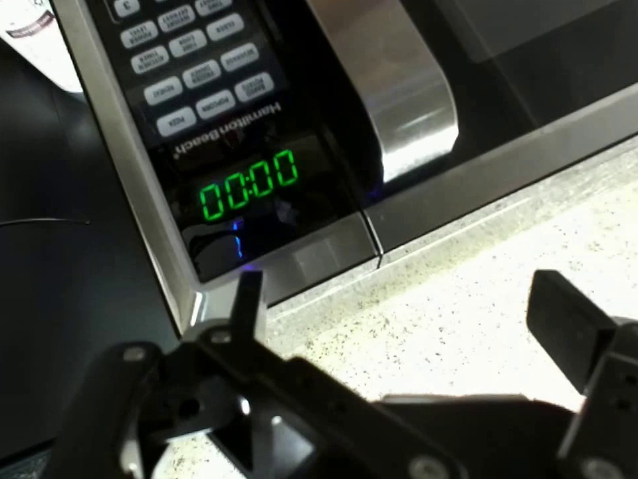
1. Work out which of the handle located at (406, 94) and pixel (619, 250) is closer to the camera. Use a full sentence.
Comparing the handle located at (406, 94) with pixel (619, 250), the nearer to the camera is the handle located at (406, 94).
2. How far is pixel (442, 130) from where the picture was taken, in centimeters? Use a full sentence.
In this image, the depth of pixel (442, 130) is roughly 19.0 centimeters.
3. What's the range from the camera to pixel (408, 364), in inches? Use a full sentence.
Relative to the camera, pixel (408, 364) sits at a depth of 21.2 inches.
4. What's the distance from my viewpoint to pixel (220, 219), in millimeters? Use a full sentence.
Relative to the camera, pixel (220, 219) sits at a depth of 194 millimeters.
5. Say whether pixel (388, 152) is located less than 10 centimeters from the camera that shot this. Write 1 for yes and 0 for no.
0
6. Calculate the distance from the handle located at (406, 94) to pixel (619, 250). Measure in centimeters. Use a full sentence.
The estimated distance from pixel (619, 250) to the handle located at (406, 94) is 49.6 centimeters.
